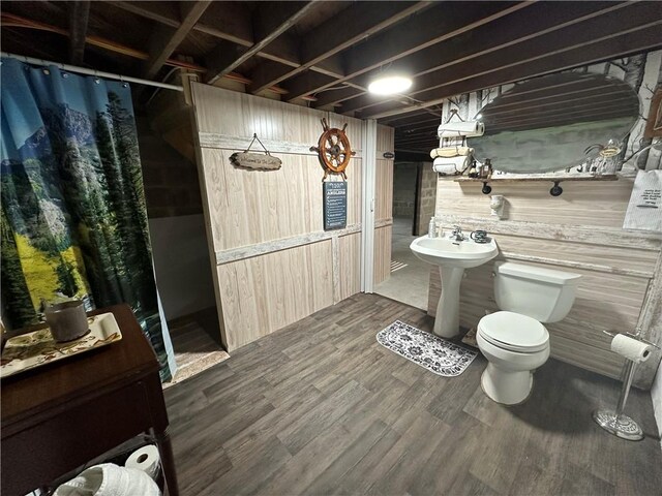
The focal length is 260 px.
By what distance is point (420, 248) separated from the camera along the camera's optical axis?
2045mm

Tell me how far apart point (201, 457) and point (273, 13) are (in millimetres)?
2257

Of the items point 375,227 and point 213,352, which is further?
point 375,227

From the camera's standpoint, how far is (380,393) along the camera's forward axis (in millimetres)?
1777

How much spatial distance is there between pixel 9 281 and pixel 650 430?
3.49 metres

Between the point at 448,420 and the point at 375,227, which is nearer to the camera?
the point at 448,420

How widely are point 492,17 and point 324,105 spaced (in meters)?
1.59

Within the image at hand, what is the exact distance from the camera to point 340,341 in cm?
235

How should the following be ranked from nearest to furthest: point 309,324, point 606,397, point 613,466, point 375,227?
point 613,466, point 606,397, point 309,324, point 375,227

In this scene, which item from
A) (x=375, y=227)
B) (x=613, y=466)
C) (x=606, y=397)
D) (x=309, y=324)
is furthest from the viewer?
(x=375, y=227)

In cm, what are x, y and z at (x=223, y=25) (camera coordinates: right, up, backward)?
(-50, 104, -121)

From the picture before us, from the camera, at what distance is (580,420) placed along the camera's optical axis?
1.53 m

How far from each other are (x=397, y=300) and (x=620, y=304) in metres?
1.82

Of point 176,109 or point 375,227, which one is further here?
point 375,227

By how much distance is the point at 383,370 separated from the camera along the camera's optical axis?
198 cm

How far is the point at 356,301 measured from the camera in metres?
3.14

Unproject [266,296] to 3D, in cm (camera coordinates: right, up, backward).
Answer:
(-60, -45, -240)

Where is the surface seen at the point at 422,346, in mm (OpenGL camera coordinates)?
(794, -856, -2236)

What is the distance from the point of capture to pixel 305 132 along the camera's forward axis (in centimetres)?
242

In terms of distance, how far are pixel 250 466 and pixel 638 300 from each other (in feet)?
8.50

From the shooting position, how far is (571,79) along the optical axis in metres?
1.74

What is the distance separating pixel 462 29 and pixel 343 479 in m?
2.24

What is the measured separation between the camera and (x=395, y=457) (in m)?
1.36
